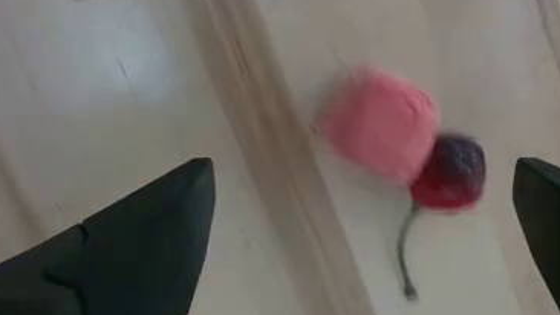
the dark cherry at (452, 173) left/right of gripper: Right.
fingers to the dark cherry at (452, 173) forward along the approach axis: 0.8 inches.
